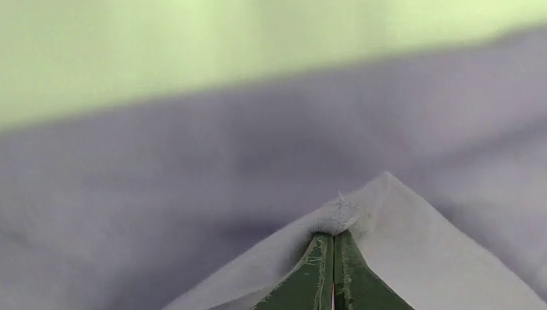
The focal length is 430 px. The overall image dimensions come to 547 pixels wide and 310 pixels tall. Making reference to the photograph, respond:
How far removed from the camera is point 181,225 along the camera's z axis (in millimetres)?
208

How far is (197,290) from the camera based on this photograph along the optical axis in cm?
21.0

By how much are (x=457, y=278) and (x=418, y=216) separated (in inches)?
1.78

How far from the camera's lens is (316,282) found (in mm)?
95

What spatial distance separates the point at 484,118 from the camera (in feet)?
0.71

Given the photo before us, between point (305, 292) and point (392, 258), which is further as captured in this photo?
point (392, 258)

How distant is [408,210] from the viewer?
21.7 cm

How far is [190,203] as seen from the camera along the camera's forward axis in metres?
0.21

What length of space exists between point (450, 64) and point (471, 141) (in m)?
0.04

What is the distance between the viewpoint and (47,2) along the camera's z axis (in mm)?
192

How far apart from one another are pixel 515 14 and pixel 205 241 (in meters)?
0.20

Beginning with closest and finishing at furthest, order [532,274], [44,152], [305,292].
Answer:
[305,292] < [44,152] < [532,274]

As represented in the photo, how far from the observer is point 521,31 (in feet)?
0.70

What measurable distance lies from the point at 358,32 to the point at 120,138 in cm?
11.8

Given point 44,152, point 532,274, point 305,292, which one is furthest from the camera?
point 532,274

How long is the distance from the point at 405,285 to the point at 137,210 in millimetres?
140

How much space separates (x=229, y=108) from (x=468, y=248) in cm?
14.8

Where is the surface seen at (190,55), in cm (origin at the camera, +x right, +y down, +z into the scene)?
(-3.5, -4.3, 20.0)

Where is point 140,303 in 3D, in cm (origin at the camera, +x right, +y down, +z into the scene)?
(-6.2, 7.1, 21.0)

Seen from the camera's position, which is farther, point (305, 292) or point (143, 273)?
point (143, 273)

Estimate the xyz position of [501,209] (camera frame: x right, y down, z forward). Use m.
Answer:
(0.128, 0.030, 0.225)

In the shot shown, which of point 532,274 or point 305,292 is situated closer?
point 305,292

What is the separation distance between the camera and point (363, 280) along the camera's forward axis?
95 millimetres
